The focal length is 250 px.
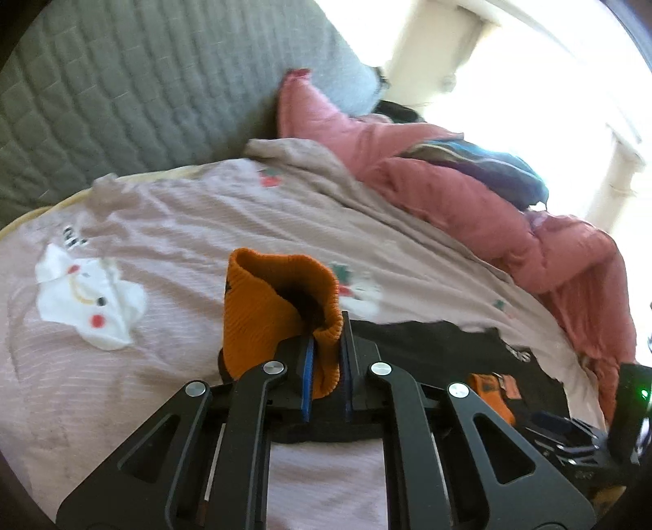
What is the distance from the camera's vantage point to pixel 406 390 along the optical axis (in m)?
0.064

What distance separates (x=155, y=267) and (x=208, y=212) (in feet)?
0.363

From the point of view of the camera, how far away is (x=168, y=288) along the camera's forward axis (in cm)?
19.5

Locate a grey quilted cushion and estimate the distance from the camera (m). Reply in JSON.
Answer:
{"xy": [143, 90], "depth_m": 0.239}

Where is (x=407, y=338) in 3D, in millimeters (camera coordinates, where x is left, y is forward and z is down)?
(-96, 274, 91)

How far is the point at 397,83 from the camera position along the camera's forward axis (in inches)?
86.18

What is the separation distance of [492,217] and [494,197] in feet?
0.249

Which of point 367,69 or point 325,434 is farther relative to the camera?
point 367,69

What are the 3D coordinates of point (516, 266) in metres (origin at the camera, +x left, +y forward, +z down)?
(-0.525, 0.545, 0.018)

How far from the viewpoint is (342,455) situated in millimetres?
138

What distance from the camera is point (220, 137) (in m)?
0.469

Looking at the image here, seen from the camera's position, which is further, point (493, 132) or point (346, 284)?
point (493, 132)

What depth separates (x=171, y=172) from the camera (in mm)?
351

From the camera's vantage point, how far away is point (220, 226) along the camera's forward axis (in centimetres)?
28.7

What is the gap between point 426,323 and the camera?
1.013 feet

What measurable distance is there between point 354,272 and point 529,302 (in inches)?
22.62

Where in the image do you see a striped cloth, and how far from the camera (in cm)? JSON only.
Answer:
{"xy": [481, 163], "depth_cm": 57.6}

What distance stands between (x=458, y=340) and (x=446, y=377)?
8.4 centimetres

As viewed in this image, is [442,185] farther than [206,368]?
Yes
